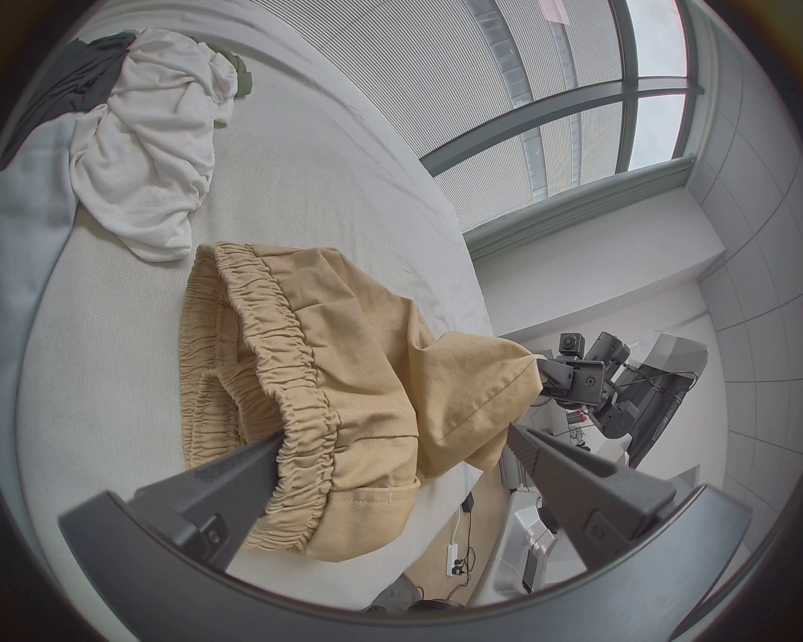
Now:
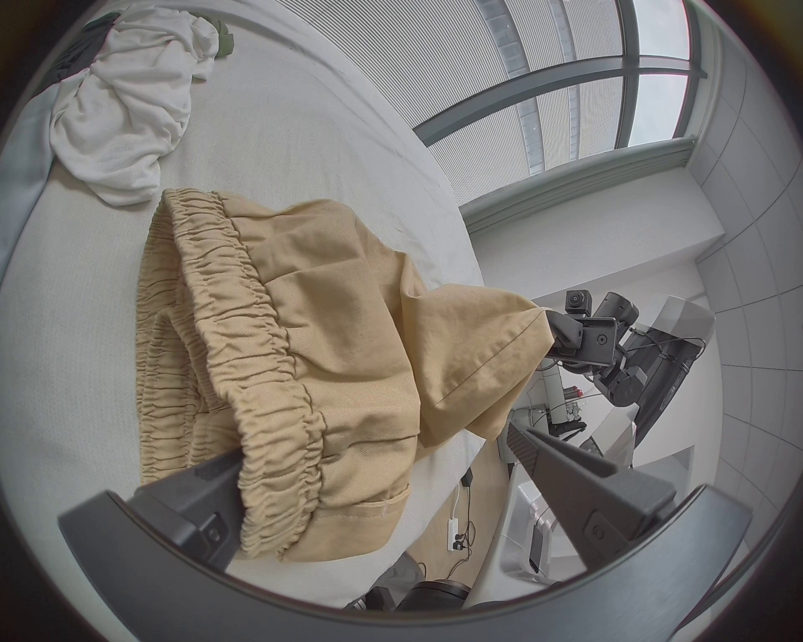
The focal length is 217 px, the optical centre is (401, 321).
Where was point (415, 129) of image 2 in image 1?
[423, 159]
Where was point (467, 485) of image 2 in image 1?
[468, 511]
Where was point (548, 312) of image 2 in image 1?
[539, 361]
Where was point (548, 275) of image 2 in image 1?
[551, 301]
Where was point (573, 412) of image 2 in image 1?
[576, 437]
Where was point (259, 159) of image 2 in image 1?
[281, 212]
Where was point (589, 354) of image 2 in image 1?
[578, 394]
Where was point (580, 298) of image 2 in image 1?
[573, 341]
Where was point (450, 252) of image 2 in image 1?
[454, 285]
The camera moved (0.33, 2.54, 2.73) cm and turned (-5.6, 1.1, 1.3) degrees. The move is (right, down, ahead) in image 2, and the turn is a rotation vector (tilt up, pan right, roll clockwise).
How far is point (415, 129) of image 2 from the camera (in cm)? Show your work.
Match in image 1: (423, 159)
Lens distortion: too large to triangulate
Depth by eye ≈ 108.5 cm
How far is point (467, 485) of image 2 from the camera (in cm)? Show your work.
Match in image 1: (468, 511)
Lens distortion: too large to triangulate
Depth by eye ≈ 114.7 cm
